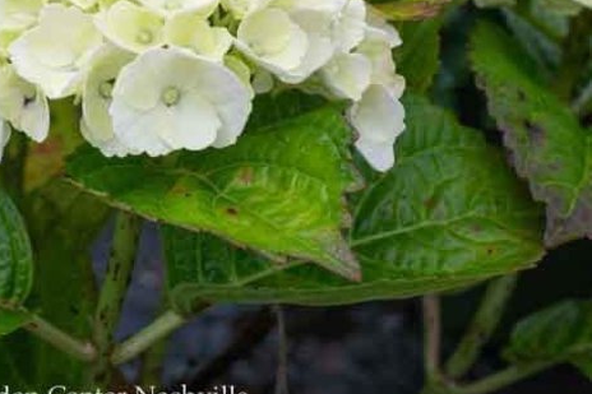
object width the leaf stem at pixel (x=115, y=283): 0.8 centimetres
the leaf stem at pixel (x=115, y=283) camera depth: 69.6 centimetres
